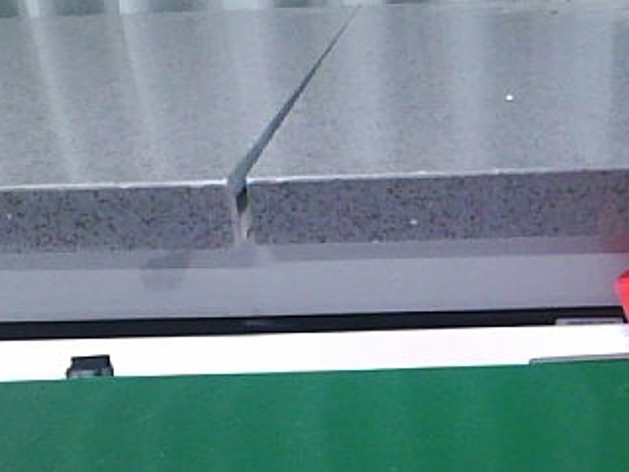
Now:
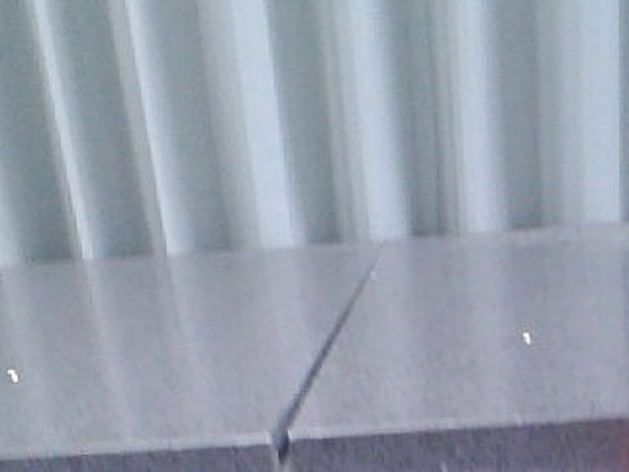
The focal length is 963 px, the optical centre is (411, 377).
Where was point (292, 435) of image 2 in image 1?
[251, 181]
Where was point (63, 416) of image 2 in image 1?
[2, 155]
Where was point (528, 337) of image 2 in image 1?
[509, 95]
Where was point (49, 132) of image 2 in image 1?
out of view
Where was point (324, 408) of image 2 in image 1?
[286, 156]
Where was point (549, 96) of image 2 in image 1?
out of view
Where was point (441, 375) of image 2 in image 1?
[415, 128]
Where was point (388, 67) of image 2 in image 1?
out of view
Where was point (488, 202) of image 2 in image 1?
out of view
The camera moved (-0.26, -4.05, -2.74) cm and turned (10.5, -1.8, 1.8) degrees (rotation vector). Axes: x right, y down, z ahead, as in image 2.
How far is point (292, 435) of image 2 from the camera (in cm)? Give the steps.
Same point in image 1: (251, 181)
Lens distortion: small
With the camera's turn undone = (251, 181) rotated by (-10.5, 1.8, -1.8) degrees = (282, 365)
Parallax in y = 365 − 435 = -70 px
Pixels from centre = 365 − 377 = -12 px
Depth = (focal length × move down − pixels from centre × move ahead) ÷ parallax = (963 × (-4.05) − (-12) × (-2.74)) ÷ (-70) = (-3900.15 − 32.88) ÷ (-70) = -3933.03 ÷ (-70) = 56.2 cm
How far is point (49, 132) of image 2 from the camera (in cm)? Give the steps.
Same point in image 1: out of view, so can't triangulate
Estimated depth ≈ 113.1 cm
